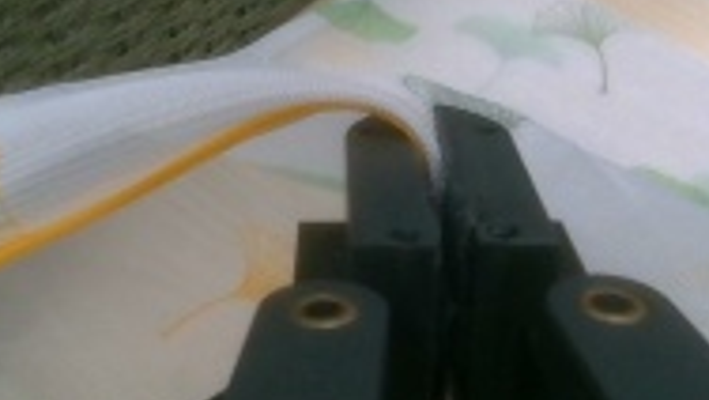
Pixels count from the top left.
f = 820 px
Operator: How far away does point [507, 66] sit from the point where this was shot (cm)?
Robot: about 38.6cm
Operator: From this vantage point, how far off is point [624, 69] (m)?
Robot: about 0.392m
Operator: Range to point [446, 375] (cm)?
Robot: about 8.7cm
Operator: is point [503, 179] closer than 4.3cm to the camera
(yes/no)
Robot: no
